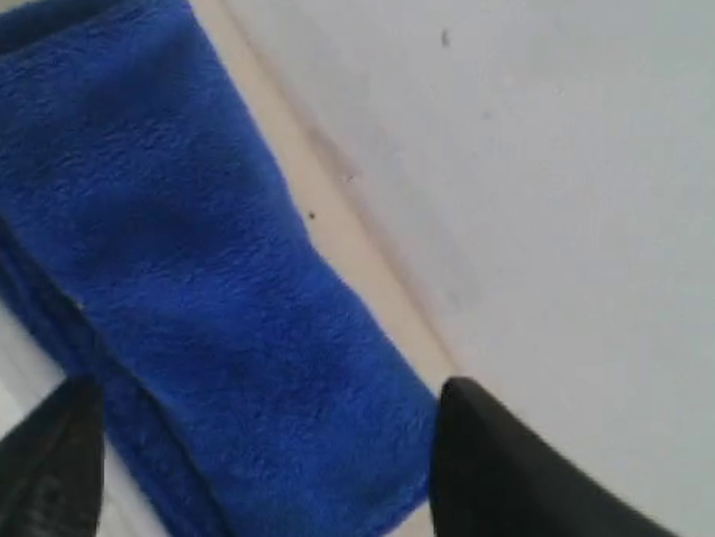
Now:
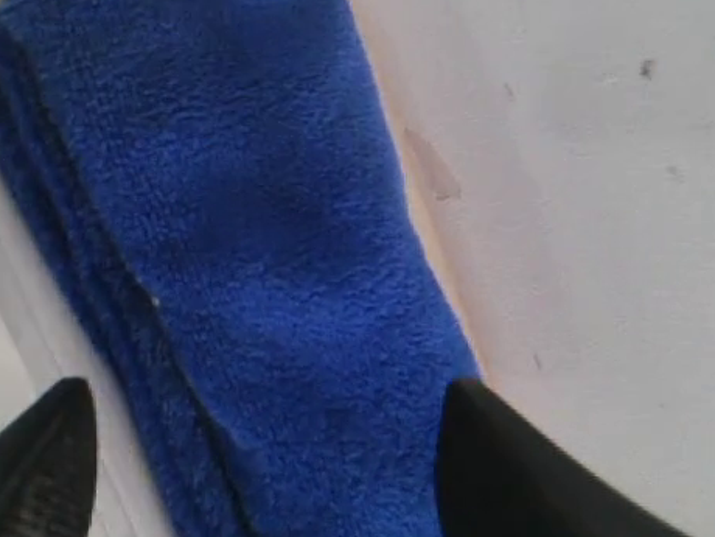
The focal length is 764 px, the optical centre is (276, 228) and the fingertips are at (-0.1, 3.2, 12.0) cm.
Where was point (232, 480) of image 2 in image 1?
[176, 436]
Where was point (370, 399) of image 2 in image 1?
[261, 349]
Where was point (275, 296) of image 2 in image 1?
[165, 283]
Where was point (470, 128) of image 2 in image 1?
[348, 116]
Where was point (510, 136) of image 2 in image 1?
[375, 115]
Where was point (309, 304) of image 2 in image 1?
[194, 284]
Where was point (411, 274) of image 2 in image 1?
[277, 246]
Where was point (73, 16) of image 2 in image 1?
out of view
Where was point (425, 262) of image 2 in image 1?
[299, 234]
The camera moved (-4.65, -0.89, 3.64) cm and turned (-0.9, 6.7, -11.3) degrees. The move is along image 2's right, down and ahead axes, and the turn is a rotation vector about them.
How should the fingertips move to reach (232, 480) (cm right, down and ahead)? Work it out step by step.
Same point in image 1: (176, 436)
Lens distortion: small
Corrected for the turn = (176, 436) rotated by (0.9, -6.7, 11.3) degrees = (46, 395)
Shift in x = 46 - 232 = -186 px
Pixels from centre = 46 - 276 = -230 px
Depth = (focal length * move right - pixels from centre * move ahead) / shift = (764 * (-4.65) - (-230) * 3.64) / (-186) = (-3552.6 - (-837.2)) / (-186) = -2715.4 / (-186) = 14.6 cm
Right of the camera = (x - centre x) * depth / focal length = (232 - 276) * 14.6 / 764 = -0.8 cm
Down from the camera = (y - centre y) * depth / focal length = (480 - 228) * 14.6 / 764 = 4.8 cm
Offset = (right, down, depth) - fingertips = (-0.8, 4.8, 14.6) - (-0.1, 3.2, 12.0) = (-0.7, 1.6, 2.6) cm
Between the fingers? no
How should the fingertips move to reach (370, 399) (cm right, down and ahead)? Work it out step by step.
Same point in image 1: (261, 349)
Lens distortion: small
Corrected for the turn = (261, 349) rotated by (0.9, -6.7, 11.3) degrees = (149, 324)
Shift in x = 149 - 370 = -221 px
Pixels from centre = 149 - 276 = -127 px
Depth = (focal length * move right - pixels from centre * move ahead) / shift = (764 * (-4.65) - (-127) * 3.64) / (-221) = (-3552.6 - (-462.28)) / (-221) = -3090.32 / (-221) = 14.0 cm
Right of the camera = (x - centre x) * depth / focal length = (370 - 276) * 14.0 / 764 = 1.7 cm
Down from the camera = (y - centre y) * depth / focal length = (399 - 228) * 14.0 / 764 = 3.1 cm
Offset = (right, down, depth) - fingertips = (1.7, 3.1, 14.0) - (-0.1, 3.2, 12.0) = (1.8, -0.1, 2.0) cm
Between the fingers? no
